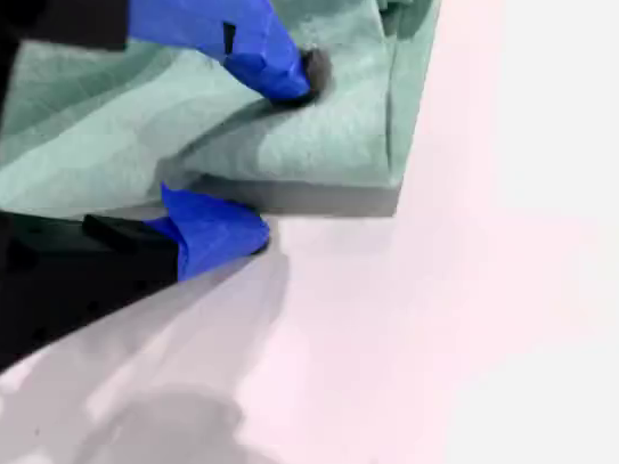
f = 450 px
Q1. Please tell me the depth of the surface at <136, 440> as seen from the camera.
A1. 148 millimetres

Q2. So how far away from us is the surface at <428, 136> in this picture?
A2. 143 millimetres

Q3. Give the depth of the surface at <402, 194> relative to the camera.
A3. 140 millimetres

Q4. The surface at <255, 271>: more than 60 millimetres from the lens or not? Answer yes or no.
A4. Yes

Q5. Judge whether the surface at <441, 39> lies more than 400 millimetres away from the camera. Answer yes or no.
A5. No

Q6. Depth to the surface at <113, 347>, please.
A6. 165 millimetres

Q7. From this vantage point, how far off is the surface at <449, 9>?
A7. 155 millimetres

